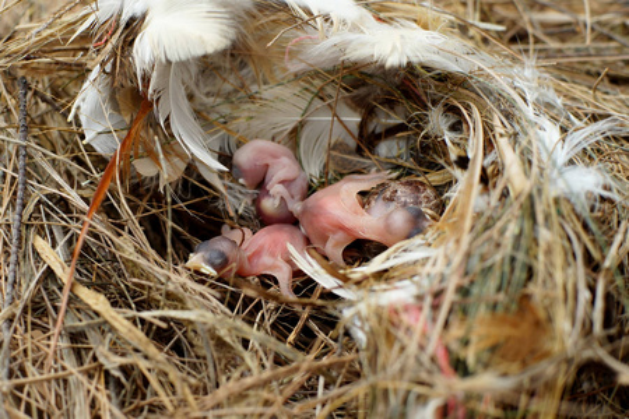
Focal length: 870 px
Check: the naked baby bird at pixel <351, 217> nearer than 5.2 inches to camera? No
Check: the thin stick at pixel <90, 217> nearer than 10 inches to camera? Yes
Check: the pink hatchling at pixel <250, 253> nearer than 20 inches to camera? Yes
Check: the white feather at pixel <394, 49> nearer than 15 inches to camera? Yes
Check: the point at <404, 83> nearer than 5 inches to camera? No
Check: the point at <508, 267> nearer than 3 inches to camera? No
